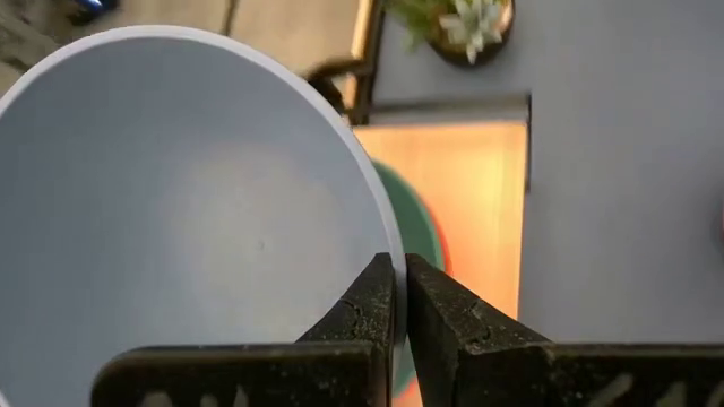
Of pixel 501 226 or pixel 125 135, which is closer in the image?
pixel 125 135

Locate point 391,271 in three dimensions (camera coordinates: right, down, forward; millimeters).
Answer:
(7, 16, 91)

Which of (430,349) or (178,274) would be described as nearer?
(430,349)

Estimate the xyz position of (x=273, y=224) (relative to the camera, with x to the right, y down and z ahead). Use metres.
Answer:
(-0.035, 0.007, 0.137)

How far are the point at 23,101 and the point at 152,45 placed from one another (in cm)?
4.3

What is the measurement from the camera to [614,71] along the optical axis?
37.3 centimetres

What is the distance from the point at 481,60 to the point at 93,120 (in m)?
0.416

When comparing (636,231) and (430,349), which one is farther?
(636,231)

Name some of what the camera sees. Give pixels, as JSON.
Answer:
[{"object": "green bowl", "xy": [419, 231]}]

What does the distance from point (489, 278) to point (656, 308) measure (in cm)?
18.8

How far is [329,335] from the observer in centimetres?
6.1

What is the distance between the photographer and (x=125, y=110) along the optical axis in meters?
0.119

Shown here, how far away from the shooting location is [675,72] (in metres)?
0.349

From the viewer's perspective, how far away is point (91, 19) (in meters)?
2.345

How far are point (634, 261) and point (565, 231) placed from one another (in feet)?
0.199

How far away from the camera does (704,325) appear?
0.296m

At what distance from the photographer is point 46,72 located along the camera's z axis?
10.4 cm

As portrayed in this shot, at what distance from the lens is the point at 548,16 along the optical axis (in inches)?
16.69
